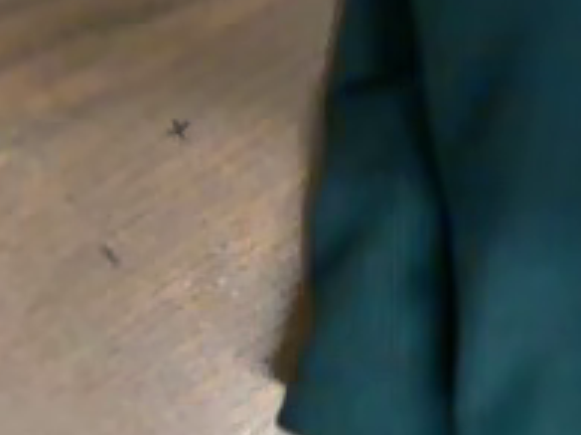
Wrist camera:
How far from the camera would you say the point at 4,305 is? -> 27.8cm or so.
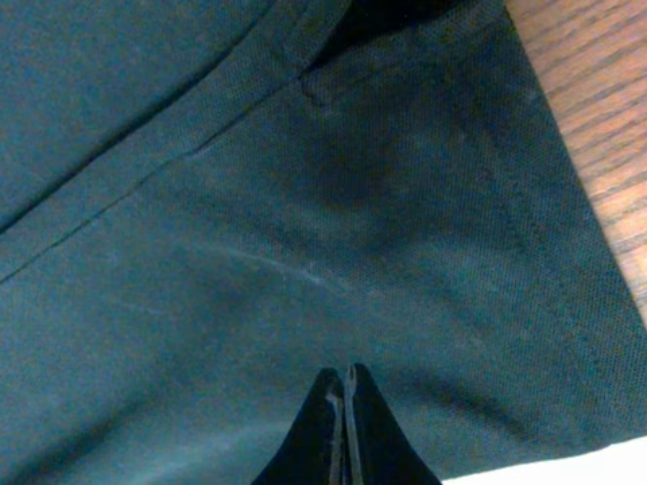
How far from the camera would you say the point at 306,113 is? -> 12.7cm or so.
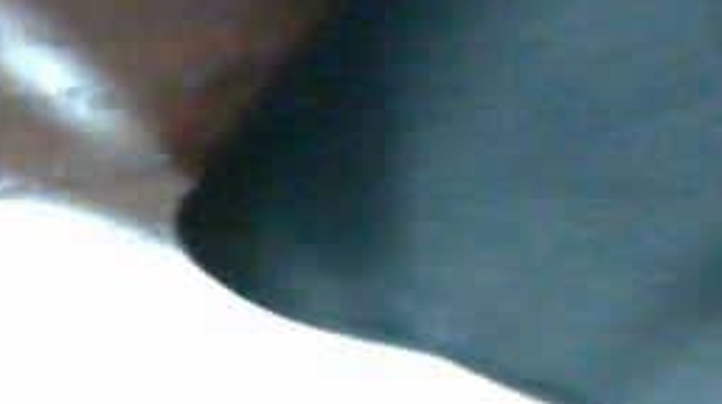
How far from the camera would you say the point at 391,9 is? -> 9.8cm or so.
